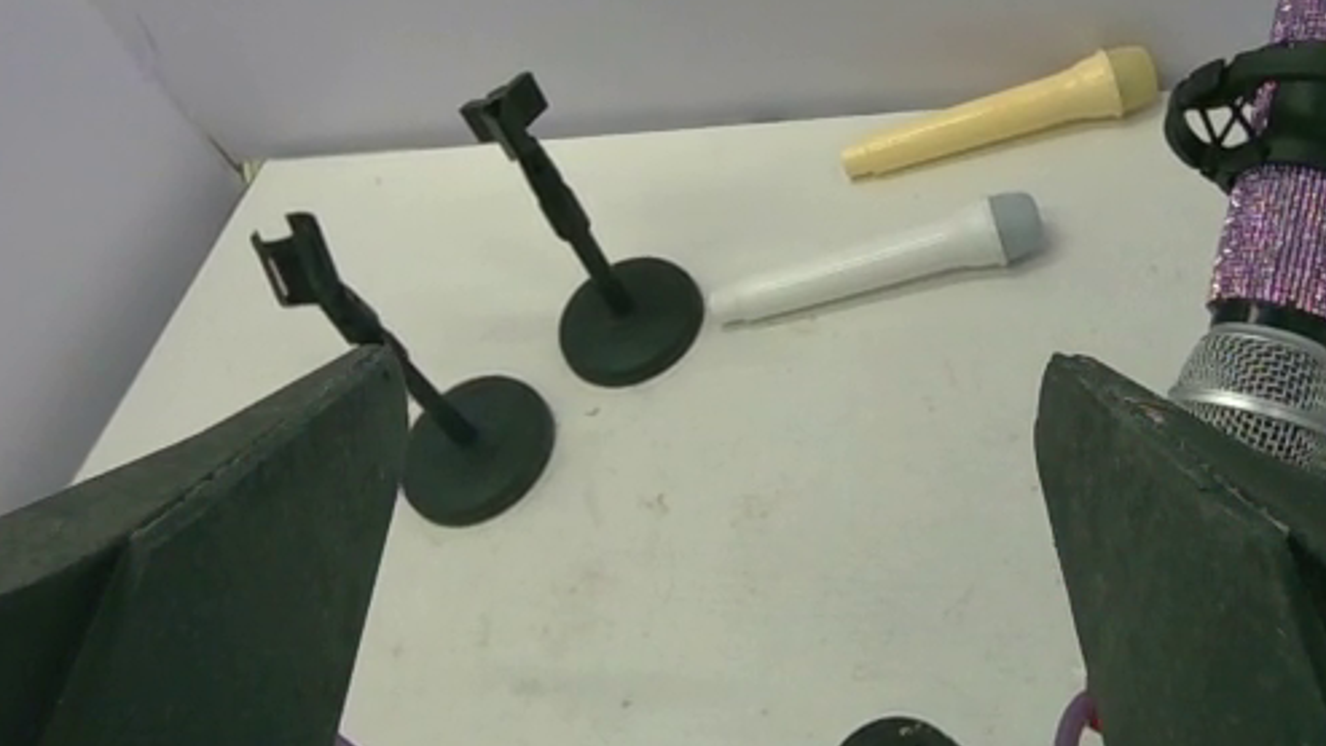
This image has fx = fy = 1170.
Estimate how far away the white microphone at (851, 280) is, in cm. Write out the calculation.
Actual span ≈ 23.4 cm
Endpoints: (723, 324), (1041, 217)
Span in the image = √((1041 - 723)² + (324 - 217)²) = 336 px
Distance from the camera = focal length · actual span / span in the image = 1170 · 23.4 / 336 = 81.5 cm
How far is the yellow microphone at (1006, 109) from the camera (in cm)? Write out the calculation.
Actual span ≈ 22.9 cm
Endpoints: (845, 150), (1155, 72)
Span in the image = √((1155 - 845)² + (150 - 72)²) = 320 px
Distance from the camera = focal length · actual span / span in the image = 1170 · 22.9 / 320 = 83.7 cm
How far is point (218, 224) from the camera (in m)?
1.163
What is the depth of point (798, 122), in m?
0.962
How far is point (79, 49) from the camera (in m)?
1.019
